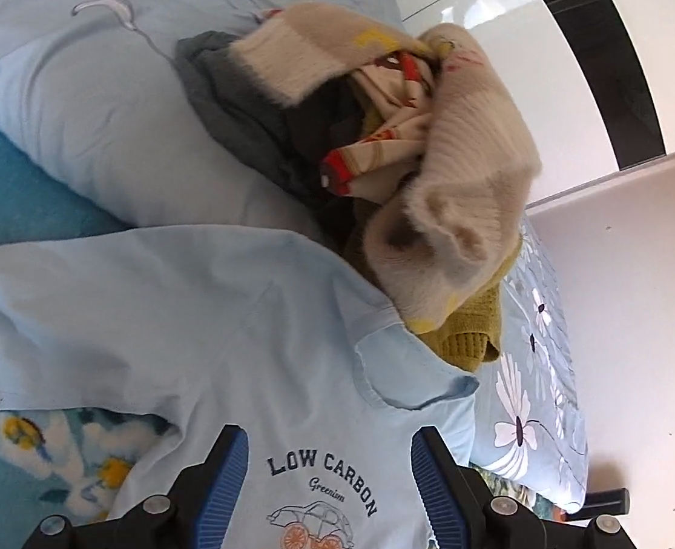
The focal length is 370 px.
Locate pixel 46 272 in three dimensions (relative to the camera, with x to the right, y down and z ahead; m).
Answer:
(-0.178, -0.008, 0.180)

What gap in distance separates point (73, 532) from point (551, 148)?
6.119 feet

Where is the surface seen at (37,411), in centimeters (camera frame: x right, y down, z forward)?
(-17.5, 7.2, 15.4)

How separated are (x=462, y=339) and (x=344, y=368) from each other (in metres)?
0.18

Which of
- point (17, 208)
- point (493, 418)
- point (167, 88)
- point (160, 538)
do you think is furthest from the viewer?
point (493, 418)

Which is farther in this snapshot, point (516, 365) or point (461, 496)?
point (516, 365)

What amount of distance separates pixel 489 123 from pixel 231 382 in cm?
25.0

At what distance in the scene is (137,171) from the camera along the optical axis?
0.734 ft

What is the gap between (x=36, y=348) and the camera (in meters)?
0.16

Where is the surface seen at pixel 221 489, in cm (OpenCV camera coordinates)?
(-2.9, 5.3, 7.9)

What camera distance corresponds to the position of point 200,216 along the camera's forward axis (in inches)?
9.92

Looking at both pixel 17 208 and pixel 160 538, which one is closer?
pixel 160 538

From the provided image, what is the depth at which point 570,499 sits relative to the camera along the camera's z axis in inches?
29.77

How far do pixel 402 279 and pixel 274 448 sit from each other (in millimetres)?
164

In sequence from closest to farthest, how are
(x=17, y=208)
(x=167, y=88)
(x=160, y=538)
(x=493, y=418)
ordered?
(x=160, y=538)
(x=17, y=208)
(x=167, y=88)
(x=493, y=418)

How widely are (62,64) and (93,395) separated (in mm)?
234

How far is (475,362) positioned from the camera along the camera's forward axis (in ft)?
1.37

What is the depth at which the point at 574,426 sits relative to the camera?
0.94 m

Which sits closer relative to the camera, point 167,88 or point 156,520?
point 156,520

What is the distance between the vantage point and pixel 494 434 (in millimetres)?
474

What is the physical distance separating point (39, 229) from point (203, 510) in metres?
0.22

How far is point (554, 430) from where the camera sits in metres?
0.73

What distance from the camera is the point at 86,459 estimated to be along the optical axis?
0.17 meters
